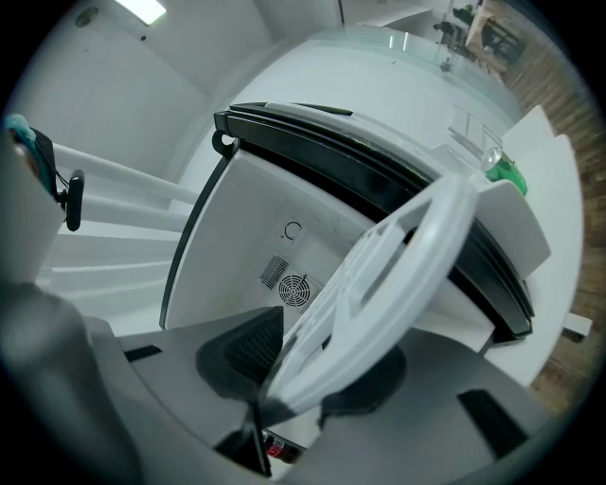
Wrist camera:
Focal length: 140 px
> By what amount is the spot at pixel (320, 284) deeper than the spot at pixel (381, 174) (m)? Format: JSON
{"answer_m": 0.248}
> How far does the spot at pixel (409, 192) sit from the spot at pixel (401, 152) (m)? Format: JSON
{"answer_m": 0.040}
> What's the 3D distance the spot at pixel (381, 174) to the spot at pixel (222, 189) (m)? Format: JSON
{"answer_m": 0.196}
